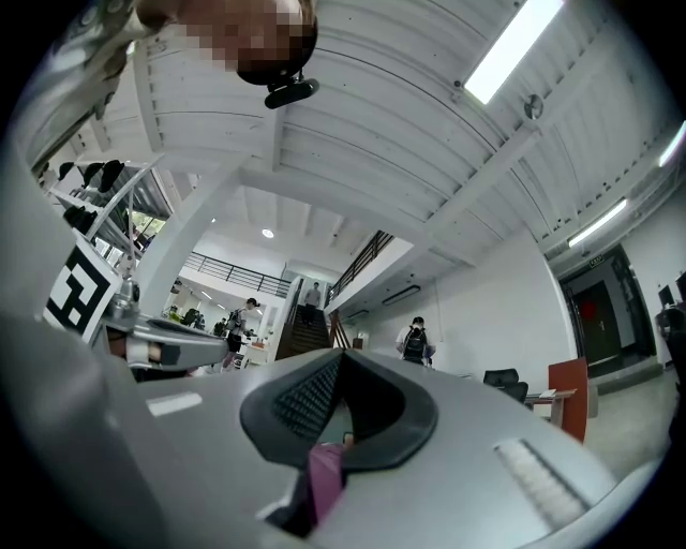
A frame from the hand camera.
The spot at pixel (491, 247) lies at roughly 2.10 meters from the camera.
distance from the spot at pixel (449, 280) to the spot at pixel (423, 206) is roughly 1.69 meters
The Euclidean distance from the spot at pixel (491, 247) to the spot at pixel (274, 174) measures 3.23 meters.
In this image, the depth of the spot at pixel (449, 280) is roughly 2.77 meters.
Looking through the camera, the spot at pixel (414, 201) is about 1.78 meters away.
As for the spot at pixel (272, 349) and the spot at pixel (423, 206), the farther away is the spot at pixel (272, 349).
The camera sees the spot at pixel (492, 328) at a depth of 1.76 meters.
